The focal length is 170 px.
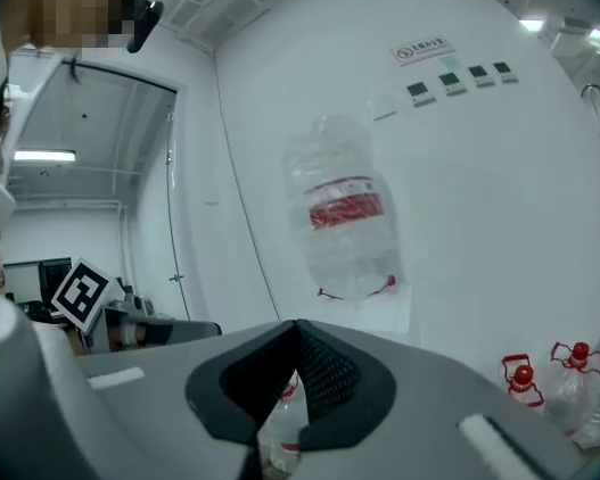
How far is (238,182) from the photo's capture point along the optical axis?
89.9 centimetres

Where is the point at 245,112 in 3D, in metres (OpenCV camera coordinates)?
(-0.324, -0.761, 0.857)

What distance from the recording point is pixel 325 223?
0.384 meters

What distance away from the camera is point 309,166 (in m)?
0.393

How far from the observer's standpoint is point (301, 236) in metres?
0.441

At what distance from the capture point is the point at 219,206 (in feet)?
3.270

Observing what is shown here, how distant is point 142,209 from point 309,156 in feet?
11.021

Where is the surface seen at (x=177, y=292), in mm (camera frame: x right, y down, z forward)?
(-1331, 582, 1603)

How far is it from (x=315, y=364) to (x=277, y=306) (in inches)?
30.59

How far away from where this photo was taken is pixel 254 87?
817 millimetres

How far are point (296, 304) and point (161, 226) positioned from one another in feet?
6.640

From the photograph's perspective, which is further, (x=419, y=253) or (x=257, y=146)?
(x=257, y=146)

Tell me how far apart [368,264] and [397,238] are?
0.235 metres

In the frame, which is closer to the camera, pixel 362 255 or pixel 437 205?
pixel 362 255

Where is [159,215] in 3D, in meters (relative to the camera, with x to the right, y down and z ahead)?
(-1.745, -0.297, 1.792)

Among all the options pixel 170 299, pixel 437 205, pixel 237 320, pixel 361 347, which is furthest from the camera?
pixel 170 299

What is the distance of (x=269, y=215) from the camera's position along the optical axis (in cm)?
79.8

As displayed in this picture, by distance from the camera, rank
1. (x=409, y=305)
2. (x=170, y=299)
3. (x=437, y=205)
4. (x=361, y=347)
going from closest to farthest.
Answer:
(x=361, y=347) → (x=409, y=305) → (x=437, y=205) → (x=170, y=299)

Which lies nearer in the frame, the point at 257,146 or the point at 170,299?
the point at 257,146

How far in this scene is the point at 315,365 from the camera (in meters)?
0.084

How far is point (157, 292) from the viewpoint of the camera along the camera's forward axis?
2.090 m

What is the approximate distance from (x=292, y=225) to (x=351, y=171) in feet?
0.671

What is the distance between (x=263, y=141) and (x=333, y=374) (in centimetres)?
94.0
